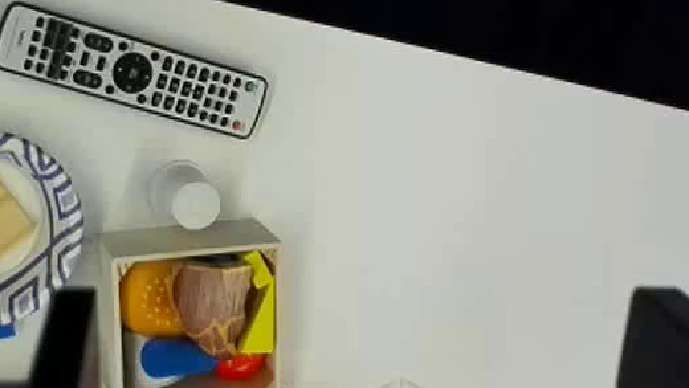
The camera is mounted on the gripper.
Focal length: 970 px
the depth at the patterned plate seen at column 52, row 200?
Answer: Maybe 70.1 cm.
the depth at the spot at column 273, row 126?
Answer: Maybe 78.4 cm.
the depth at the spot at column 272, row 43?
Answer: Maybe 76.6 cm.
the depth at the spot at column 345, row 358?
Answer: Maybe 87.0 cm.
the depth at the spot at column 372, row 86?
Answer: Maybe 81.2 cm.
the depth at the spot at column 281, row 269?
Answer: Maybe 82.1 cm.
